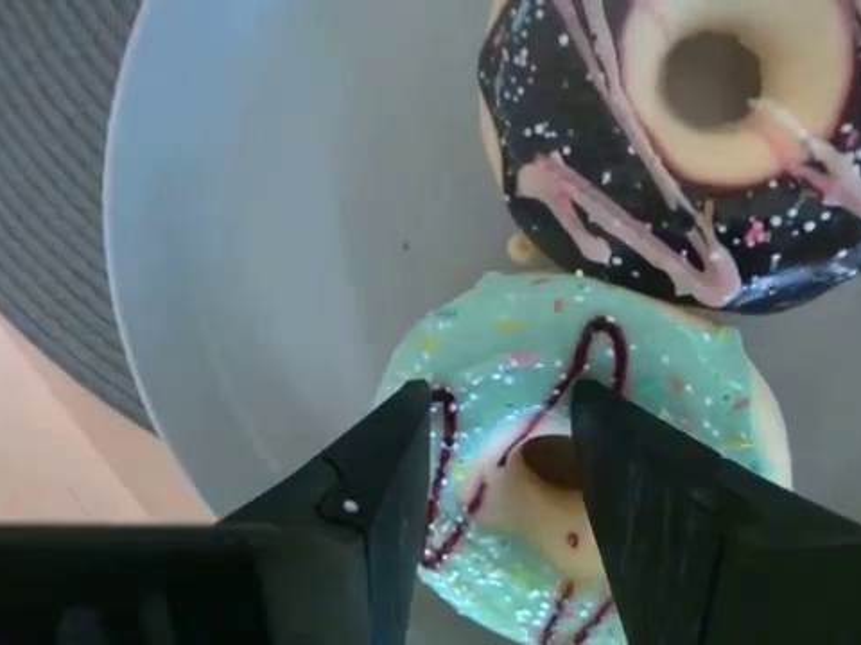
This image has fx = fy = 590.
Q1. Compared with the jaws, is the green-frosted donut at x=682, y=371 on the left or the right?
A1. Right.

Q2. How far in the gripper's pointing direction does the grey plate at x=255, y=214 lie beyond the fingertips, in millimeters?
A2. About 49 millimeters.

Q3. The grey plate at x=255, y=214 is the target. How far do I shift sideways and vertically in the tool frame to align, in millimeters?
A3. Left 59 millimeters / up 30 millimeters.

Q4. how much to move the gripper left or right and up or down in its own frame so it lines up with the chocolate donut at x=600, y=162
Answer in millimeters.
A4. Right 14 millimeters / up 47 millimeters.

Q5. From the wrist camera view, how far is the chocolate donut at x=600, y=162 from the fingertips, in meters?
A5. About 0.049 meters.

